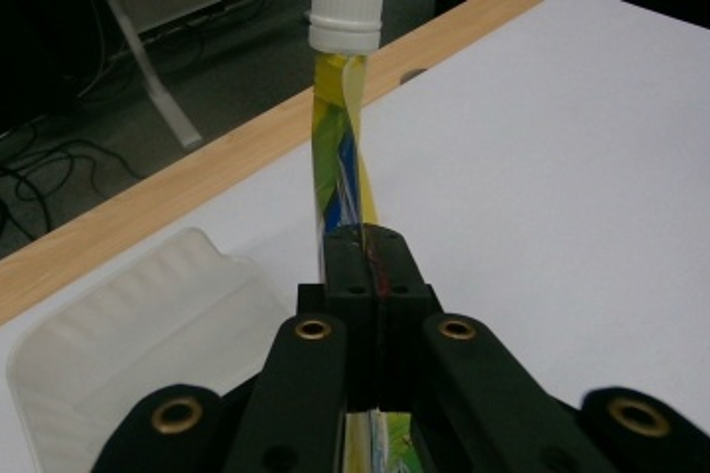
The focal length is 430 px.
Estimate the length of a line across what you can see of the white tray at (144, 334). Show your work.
Real size ~ 16.4 cm
Edge pixels: (20, 421), (265, 274)
Apparent size = sqrt((265 - 20)**2 + (421 - 274)**2) = 286 px
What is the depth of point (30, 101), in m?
1.56
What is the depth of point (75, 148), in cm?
150.2
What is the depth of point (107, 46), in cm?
163.1
